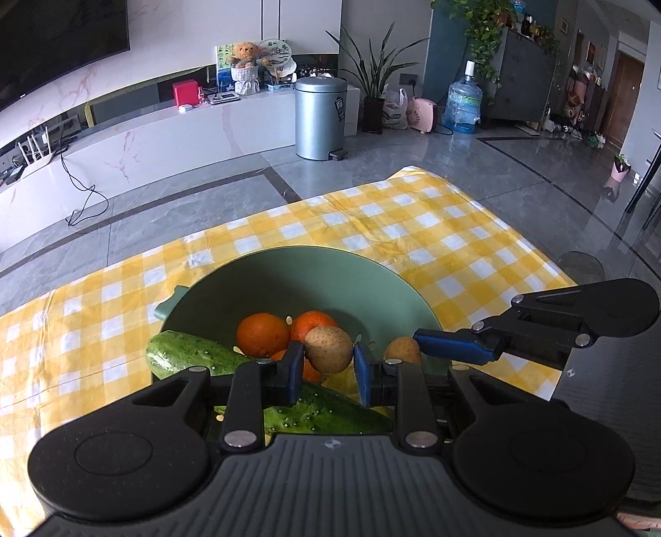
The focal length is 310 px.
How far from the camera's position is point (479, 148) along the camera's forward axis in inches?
72.69

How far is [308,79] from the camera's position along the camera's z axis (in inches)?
49.67

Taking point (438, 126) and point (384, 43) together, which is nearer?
point (384, 43)

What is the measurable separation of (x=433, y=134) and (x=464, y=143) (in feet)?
0.742

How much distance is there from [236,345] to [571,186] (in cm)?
239.7

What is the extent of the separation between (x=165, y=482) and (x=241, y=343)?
204 mm

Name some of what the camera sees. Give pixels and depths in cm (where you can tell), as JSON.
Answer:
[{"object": "cucumber", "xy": [186, 355], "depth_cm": 15.3}, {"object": "green bowl", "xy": [288, 273], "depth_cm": 26.3}, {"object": "water bottle", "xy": [463, 105]}, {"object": "potted plant", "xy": [374, 74], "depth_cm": 157.4}, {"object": "metal bin", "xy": [319, 117], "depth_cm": 130.9}, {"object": "checked cloth", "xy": [413, 231], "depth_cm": 41.4}]

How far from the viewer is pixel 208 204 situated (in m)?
1.171

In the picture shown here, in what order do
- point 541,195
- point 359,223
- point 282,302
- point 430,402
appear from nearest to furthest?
point 430,402, point 282,302, point 359,223, point 541,195

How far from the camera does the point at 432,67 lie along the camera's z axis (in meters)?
1.900

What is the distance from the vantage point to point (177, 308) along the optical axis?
0.203 m

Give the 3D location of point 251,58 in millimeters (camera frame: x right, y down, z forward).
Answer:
(-420, -1138, 1274)

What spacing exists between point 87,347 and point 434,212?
49.8cm

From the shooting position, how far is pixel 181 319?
205mm

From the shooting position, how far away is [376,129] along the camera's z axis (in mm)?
1787

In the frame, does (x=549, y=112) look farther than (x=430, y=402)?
Yes

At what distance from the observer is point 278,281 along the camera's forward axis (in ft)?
0.865

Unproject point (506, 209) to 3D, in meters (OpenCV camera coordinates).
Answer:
(0.836, -0.320, 1.287)
